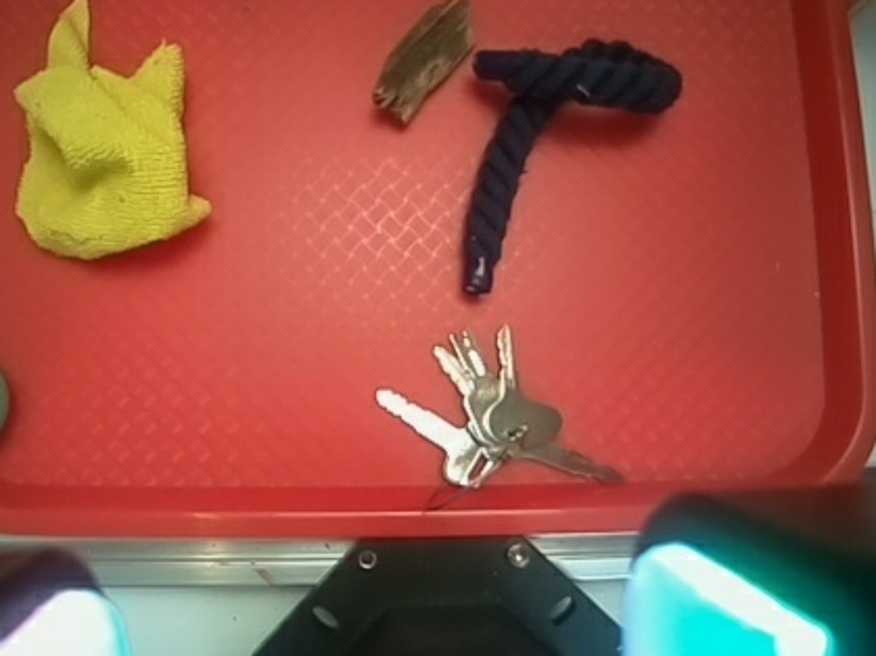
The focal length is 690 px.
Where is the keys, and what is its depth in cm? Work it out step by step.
Location: (488, 412)
Endpoints: (444, 474), (543, 401)
Apparent size = sqrt((543 - 444)^2 + (474 - 401)^2) = 123 px
Actual size ≈ 5.0 cm
Distance from the camera = focal length * actual size / apparent size = 690 * 5.0 / 123 = 28.0 cm
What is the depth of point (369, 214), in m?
0.287
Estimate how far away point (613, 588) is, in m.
0.275
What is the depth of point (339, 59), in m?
0.291
